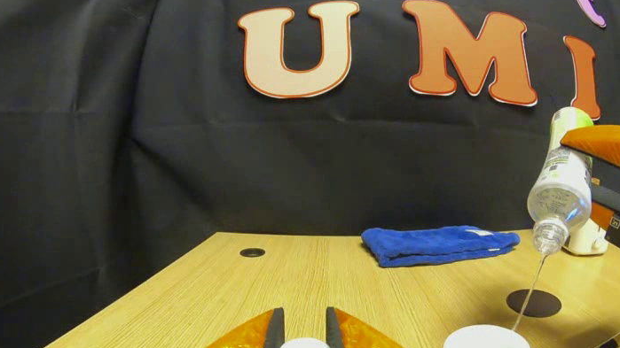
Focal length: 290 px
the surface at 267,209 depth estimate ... 66.4 centimetres
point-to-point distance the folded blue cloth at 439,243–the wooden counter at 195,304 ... 44.5 centimetres
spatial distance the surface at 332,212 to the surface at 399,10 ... 60.1 centimetres
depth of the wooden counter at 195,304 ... 31.6 centimetres
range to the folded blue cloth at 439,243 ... 49.6 centimetres
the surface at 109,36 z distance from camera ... 49.2 centimetres
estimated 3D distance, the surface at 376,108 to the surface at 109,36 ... 68.4 centimetres
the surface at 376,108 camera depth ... 60.7 centimetres
